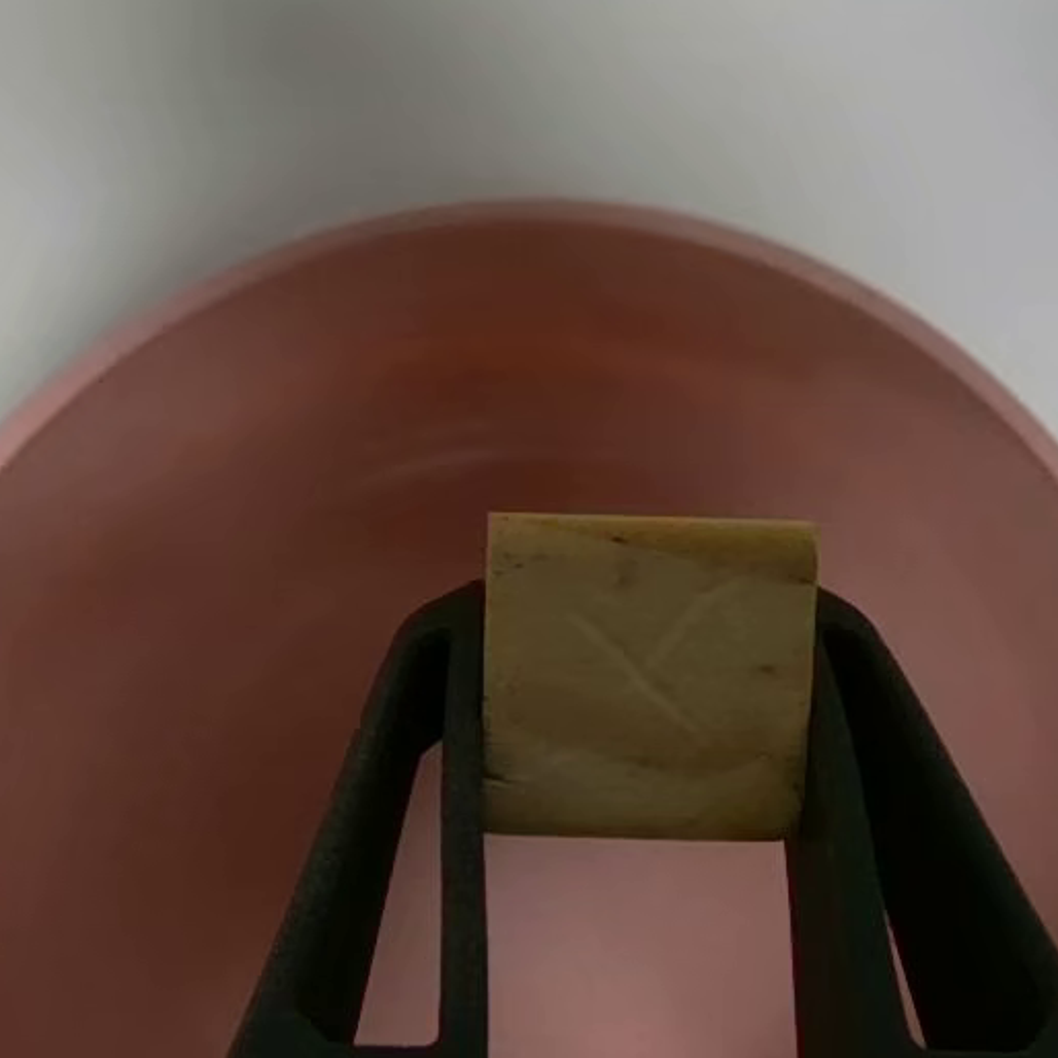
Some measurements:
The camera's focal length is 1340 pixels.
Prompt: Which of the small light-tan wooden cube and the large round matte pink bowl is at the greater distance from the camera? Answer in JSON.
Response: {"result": "large round matte pink bowl"}

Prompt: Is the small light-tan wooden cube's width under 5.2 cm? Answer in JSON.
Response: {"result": true}

